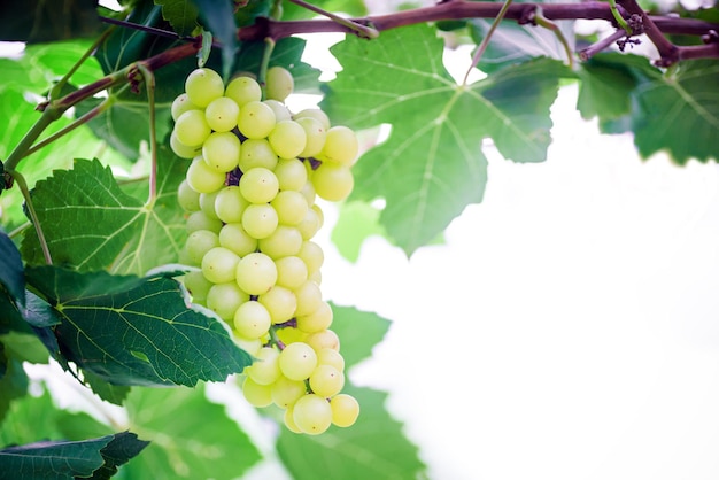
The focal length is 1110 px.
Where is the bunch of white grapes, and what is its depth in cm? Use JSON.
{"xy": [267, 235], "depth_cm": 51.4}
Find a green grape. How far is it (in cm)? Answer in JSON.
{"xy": [225, 300], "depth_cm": 50.2}
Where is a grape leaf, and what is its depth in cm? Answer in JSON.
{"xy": [435, 126], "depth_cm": 69.3}
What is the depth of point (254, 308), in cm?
49.6
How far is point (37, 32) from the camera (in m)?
0.520
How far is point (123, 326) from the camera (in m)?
0.505
